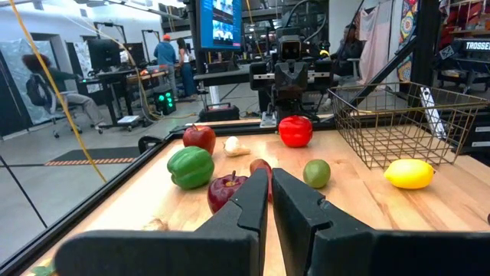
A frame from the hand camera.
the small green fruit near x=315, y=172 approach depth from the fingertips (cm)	29.8
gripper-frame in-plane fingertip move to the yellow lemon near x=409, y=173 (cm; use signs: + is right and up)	25.6, -13.4
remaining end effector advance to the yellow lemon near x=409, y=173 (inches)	10.5
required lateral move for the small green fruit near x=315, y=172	right
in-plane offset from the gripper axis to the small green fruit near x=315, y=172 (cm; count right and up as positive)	11.1, -14.7
